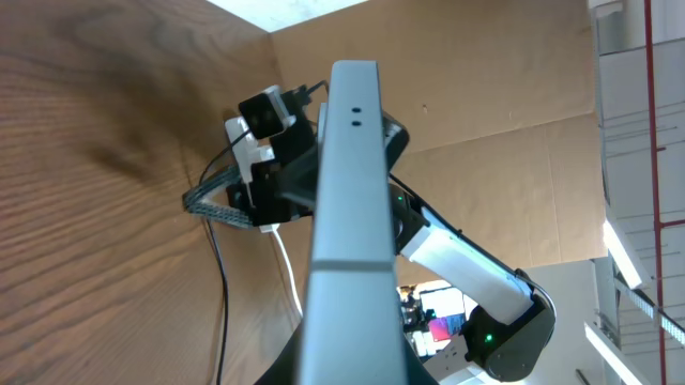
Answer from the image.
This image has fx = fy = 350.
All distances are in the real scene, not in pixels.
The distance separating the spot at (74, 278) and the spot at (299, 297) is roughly 494 mm.
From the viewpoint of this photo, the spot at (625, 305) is 3404 mm away.
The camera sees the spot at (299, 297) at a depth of 726 mm.
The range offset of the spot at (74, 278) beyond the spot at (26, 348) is 41 mm.
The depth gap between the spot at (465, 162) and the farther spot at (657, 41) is 1798 mm.
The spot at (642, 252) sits 3162 mm from the camera.
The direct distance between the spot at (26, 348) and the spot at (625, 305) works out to 4471 mm.
